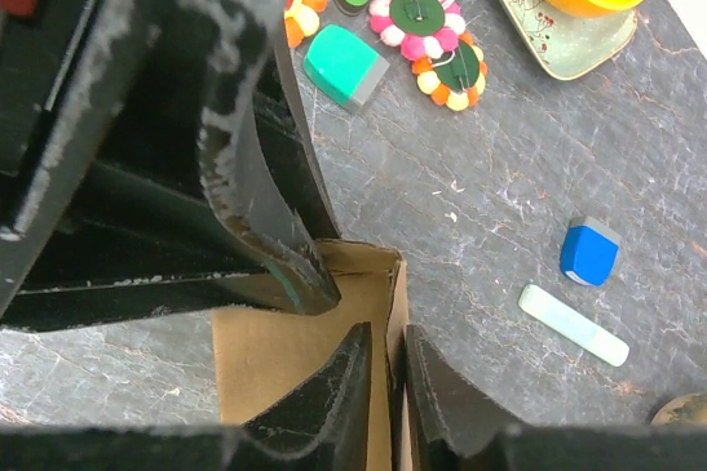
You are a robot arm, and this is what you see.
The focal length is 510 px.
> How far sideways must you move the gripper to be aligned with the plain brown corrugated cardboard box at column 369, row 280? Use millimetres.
left 6 mm
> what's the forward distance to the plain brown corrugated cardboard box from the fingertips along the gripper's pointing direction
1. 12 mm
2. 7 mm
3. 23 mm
3
